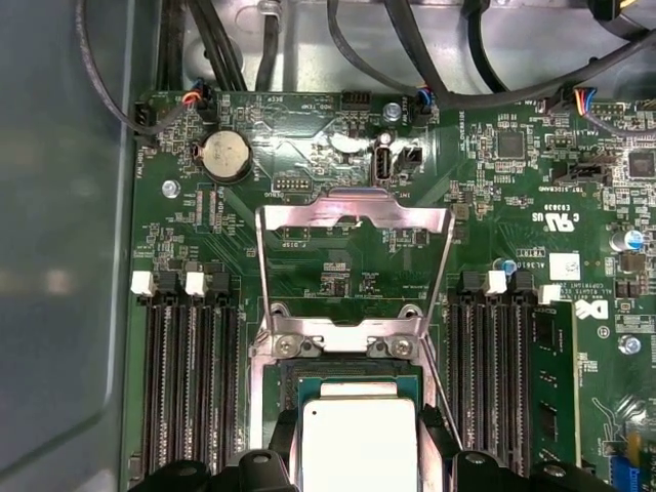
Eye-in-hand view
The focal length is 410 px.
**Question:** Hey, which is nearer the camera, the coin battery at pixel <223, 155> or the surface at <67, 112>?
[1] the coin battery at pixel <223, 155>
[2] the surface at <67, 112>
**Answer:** [2]

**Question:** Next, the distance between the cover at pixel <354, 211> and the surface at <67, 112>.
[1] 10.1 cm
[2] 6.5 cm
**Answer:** [1]

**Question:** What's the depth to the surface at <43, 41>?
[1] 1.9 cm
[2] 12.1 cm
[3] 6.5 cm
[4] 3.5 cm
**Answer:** [2]

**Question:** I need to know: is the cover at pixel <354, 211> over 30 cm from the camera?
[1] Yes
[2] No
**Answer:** [2]

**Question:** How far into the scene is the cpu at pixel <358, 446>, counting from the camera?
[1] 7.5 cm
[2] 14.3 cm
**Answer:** [2]

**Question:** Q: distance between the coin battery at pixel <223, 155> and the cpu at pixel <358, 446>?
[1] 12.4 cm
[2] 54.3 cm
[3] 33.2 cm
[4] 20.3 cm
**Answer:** [1]

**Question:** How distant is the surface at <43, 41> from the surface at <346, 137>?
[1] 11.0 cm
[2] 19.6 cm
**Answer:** [1]

